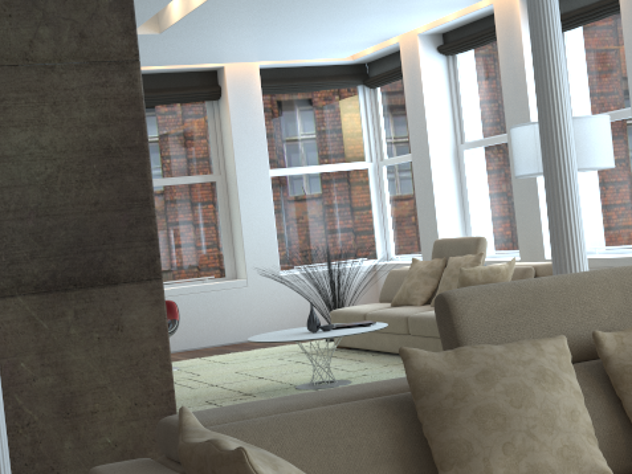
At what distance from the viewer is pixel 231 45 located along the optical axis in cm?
1136

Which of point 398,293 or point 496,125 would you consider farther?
point 496,125

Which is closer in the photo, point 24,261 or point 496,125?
point 24,261

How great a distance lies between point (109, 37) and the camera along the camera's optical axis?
531 cm

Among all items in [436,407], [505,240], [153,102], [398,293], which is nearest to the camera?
[436,407]

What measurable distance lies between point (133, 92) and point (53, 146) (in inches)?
17.5

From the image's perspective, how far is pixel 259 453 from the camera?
248cm

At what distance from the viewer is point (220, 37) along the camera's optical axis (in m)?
10.8

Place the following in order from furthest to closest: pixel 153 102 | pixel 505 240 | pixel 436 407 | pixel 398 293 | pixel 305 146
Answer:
pixel 305 146, pixel 153 102, pixel 505 240, pixel 398 293, pixel 436 407

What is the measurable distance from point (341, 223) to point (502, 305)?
401 inches

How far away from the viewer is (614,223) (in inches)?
388

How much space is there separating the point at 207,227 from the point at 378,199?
2.12 metres

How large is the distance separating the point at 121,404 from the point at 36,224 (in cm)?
89

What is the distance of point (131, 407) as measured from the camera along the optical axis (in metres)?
5.29

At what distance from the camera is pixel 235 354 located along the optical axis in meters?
11.4

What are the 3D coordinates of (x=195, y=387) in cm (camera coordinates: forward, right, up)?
(914, -94, -117)

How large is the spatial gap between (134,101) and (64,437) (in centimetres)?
154

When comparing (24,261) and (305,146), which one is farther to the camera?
(305,146)

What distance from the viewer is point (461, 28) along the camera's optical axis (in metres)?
11.7

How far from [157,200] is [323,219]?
197 centimetres

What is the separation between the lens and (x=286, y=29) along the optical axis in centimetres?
1079

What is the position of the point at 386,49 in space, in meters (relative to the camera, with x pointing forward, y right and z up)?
(12.72, 0.76, 2.03)

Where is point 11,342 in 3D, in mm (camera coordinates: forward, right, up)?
(5096, -1323, -457)
